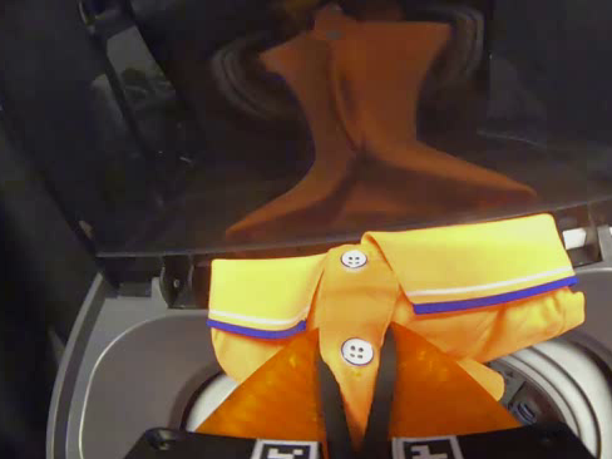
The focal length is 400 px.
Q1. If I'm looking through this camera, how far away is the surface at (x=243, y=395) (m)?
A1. Around 0.110 metres.

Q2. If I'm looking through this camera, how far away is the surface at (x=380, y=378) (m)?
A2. Around 0.114 metres.

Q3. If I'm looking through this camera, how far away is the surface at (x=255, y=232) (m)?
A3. Around 0.212 metres.

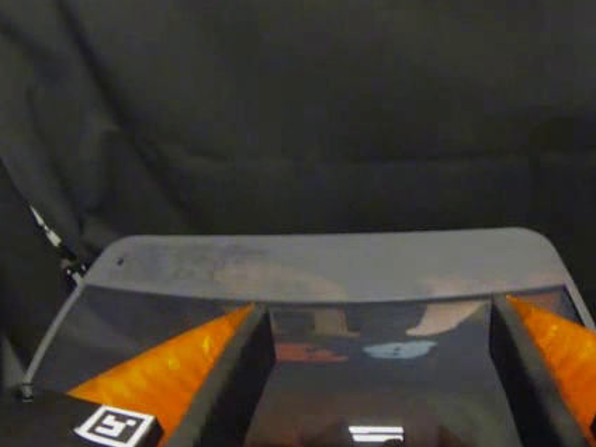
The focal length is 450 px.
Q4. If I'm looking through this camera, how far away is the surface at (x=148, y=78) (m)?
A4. Around 0.456 metres.

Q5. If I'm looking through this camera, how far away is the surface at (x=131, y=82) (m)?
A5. Around 0.466 metres.

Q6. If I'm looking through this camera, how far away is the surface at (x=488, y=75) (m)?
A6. Around 0.373 metres.

